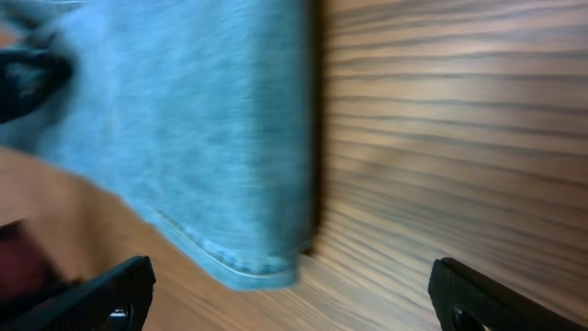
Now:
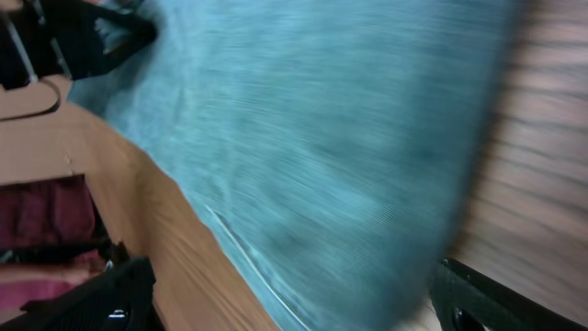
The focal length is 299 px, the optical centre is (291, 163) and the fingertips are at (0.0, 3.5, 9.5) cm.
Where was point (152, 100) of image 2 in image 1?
[80, 130]
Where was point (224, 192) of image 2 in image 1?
[157, 190]
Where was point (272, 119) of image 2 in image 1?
[180, 126]
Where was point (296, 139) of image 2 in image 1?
[197, 137]
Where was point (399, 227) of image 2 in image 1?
[269, 181]
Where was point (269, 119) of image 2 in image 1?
[178, 126]
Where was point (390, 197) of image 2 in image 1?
[259, 162]
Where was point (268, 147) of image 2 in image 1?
[181, 147]
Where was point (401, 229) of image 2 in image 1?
[271, 181]
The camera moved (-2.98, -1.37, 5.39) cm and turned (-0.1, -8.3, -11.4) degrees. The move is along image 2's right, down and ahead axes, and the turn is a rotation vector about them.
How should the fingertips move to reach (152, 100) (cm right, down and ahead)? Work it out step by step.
Same point in image 1: (80, 130)
Lens distortion: small
Without the rotation = (80, 130) rotated by (0.1, 8.3, 11.4) degrees = (148, 99)
Shift in x = 148 - 152 = -4 px, too small to triangulate
Estimated depth ≈ 29.3 cm
Right of the camera = (x - centre x) × depth / focal length = (152 - 291) × 29.3 / 299 = -13.6 cm
Down from the camera = (y - centre y) × depth / focal length = (100 - 163) × 29.3 / 299 = -6.2 cm
Offset = (right, down, depth) - fingertips = (-13.6, -6.2, 29.3) - (0.0, 3.5, 9.5) = (-13.6, -9.7, 19.8) cm
Between the fingers? no
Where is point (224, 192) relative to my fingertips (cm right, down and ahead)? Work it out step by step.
Same point in image 1: (157, 190)
Lens distortion: small
Without the rotation = (157, 190) rotated by (0.1, 8.3, 11.4) degrees = (203, 167)
Shift in y = 167 - 192 = -25 px
Pixels from centre = 167 - 163 = 4 px
Depth = (focal length × move down - pixels from centre × move ahead) / shift = (299 × (-1.37) - 4 × 5.39) / (-25) = (-409.63 - 21.56) / (-25) = -431.19 / (-25) = 17.2 cm
Right of the camera = (x - centre x) × depth / focal length = (224 - 291) × 17.2 / 299 = -3.9 cm
Down from the camera = (y - centre y) × depth / focal length = (192 - 163) × 17.2 / 299 = 1.7 cm
Offset = (right, down, depth) - fingertips = (-3.9, 1.7, 17.2) - (0.0, 3.5, 9.5) = (-3.9, -1.8, 7.7) cm
Between the fingers? no
